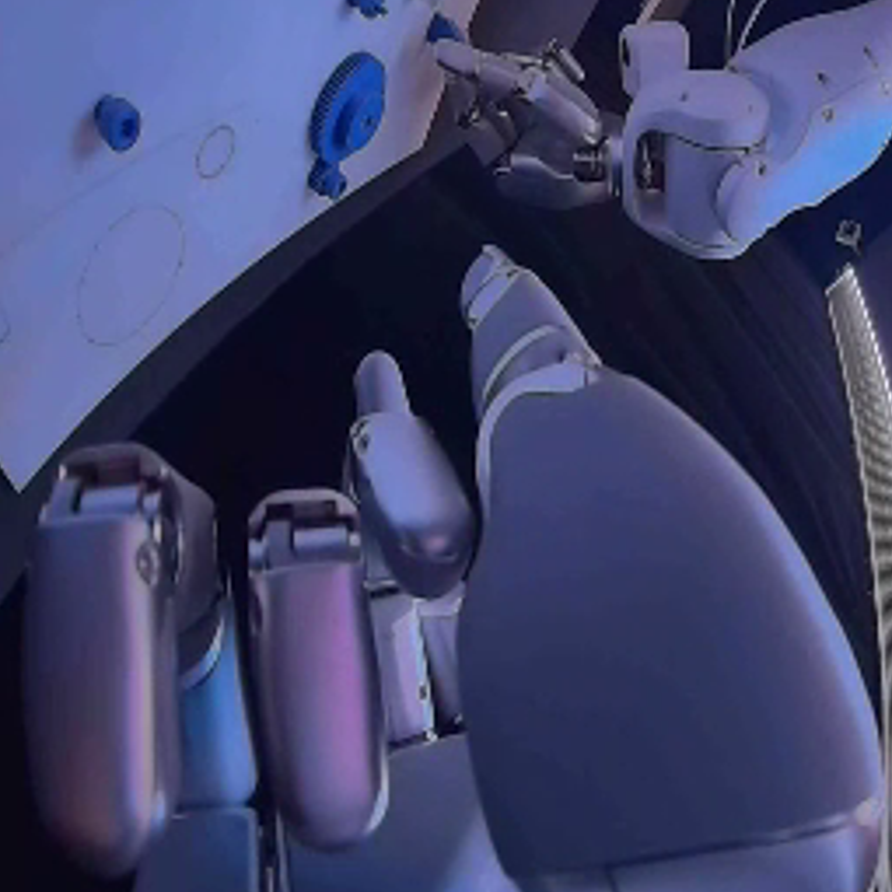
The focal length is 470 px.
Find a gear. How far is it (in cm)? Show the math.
Position in the image: (344, 110)
Edge pixels: (310, 187), (373, 62)
Span in the image = √((373 - 310)² + (187 - 62)²) = 140 px
True span ≈ 7.6 cm
Distance from the camera = focal length · true span / span in the image = 470 · 7.6 / 140 = 25.5 cm
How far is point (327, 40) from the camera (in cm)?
20.5
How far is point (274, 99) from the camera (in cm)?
19.9
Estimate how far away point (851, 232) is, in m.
2.275
